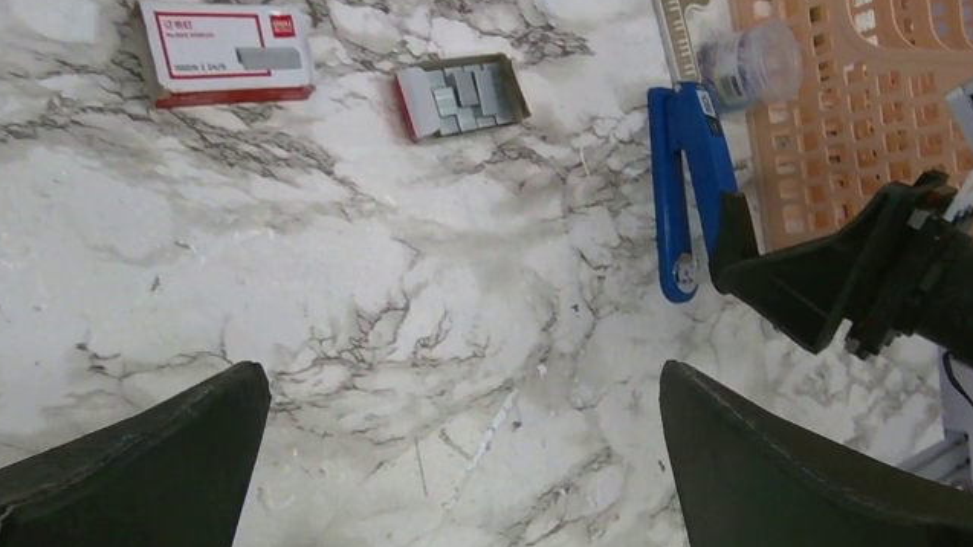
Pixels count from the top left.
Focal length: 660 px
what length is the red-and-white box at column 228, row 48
My estimate is 2.6 in.

